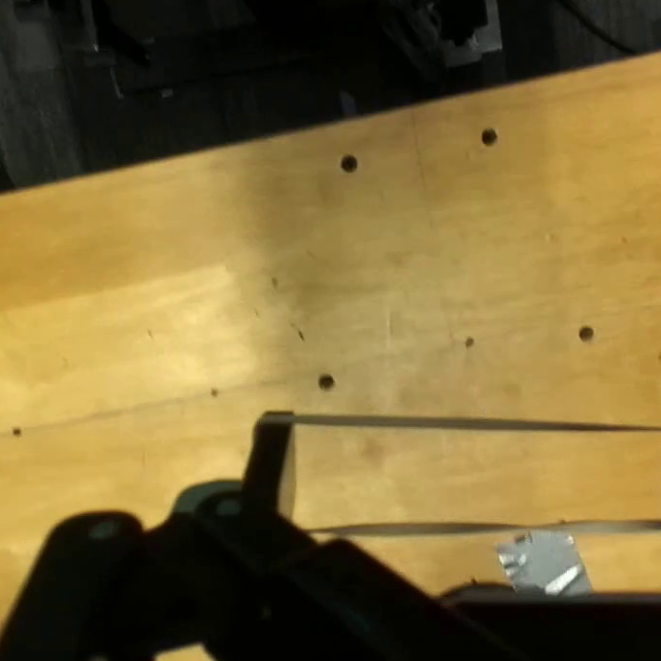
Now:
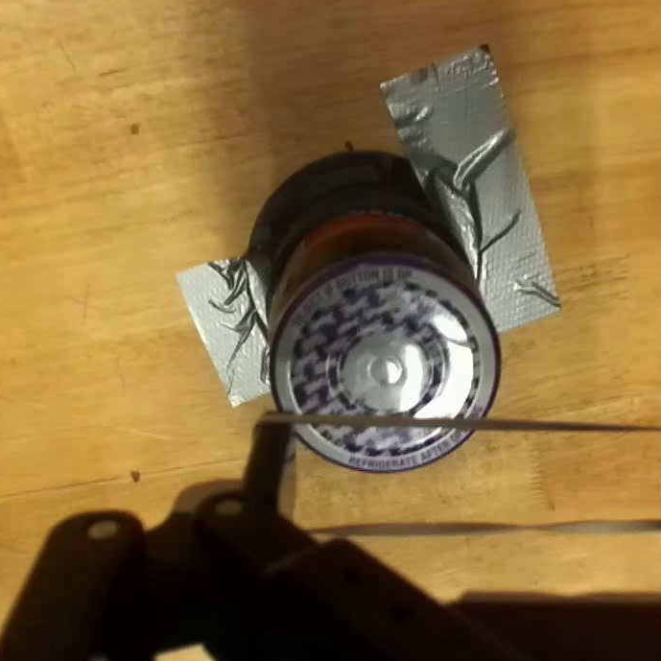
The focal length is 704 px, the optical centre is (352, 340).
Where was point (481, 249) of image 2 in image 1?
hidden
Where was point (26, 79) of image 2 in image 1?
hidden
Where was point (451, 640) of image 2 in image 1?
on the gripper
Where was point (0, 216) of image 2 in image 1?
hidden
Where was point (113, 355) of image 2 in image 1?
out of view
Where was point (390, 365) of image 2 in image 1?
out of view
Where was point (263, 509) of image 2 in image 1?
on the gripper
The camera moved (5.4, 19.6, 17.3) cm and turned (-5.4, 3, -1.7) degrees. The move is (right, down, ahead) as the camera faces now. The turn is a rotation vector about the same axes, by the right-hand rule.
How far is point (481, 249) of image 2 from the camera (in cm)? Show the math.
Same point in image 1: hidden, so can't triangulate
Depth ≈ 32.9 cm
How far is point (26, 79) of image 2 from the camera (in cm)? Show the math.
Same point in image 1: hidden, so can't triangulate
Depth ≈ 30.1 cm
